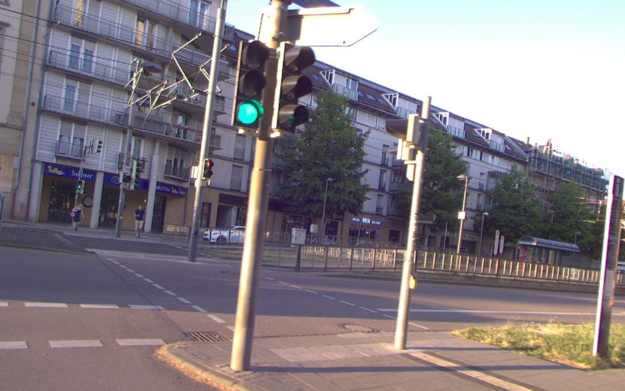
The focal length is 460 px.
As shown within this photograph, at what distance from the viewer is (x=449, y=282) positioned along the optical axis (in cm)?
2031

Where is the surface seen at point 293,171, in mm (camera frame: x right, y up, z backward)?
(-1758, 2076, -42891)

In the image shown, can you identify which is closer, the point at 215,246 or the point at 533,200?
the point at 215,246

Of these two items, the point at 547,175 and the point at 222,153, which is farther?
the point at 547,175

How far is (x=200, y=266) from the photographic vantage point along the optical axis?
1440 cm

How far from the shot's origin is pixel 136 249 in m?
18.1

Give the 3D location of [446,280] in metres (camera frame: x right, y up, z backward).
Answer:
(5.95, -3.66, -20.59)

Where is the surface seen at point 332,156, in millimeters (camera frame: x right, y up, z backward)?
(2130, 3916, -49436)

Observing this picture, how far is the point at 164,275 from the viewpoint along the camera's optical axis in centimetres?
1152

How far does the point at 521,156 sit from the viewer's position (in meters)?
71.2

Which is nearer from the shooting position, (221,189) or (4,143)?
(4,143)

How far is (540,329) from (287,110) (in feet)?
26.8

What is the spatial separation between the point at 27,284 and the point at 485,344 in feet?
26.0

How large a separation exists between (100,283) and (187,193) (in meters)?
31.7

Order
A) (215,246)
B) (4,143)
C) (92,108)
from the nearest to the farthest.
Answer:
(215,246) → (4,143) → (92,108)

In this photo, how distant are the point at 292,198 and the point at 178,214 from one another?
9930 mm

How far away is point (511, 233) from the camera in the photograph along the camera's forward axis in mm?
58358

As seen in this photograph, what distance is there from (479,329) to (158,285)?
6.86 metres

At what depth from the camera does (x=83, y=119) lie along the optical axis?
104 feet

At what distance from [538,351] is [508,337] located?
37.9 inches

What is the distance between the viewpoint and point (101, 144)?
32.4 meters

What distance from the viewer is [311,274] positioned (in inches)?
645

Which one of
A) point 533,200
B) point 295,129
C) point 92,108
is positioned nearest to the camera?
point 295,129
